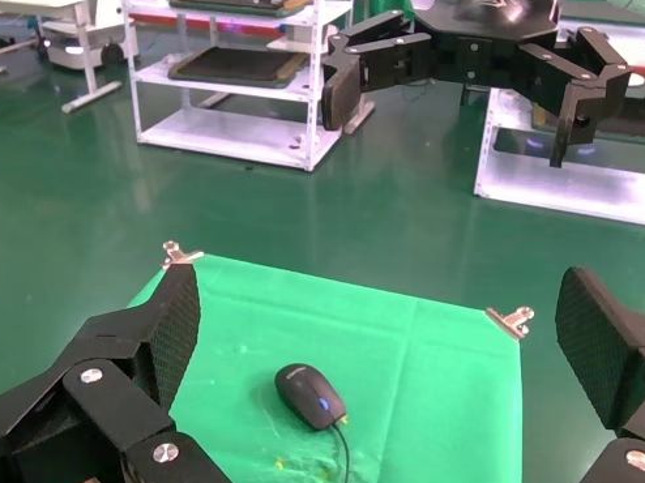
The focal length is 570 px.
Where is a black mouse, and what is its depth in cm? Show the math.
Pixel: (306, 390)
Opposite edges: (286, 365), (332, 425)
Size in the image = √((332 − 286)² + (425 − 365)²) = 76 px
Physical size ≈ 9.8 cm
Depth = focal length × physical size / size in the image = 570 × 9.8 / 76 = 73.5 cm
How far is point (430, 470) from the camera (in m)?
0.656
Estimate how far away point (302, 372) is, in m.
0.713
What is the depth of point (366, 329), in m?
0.856
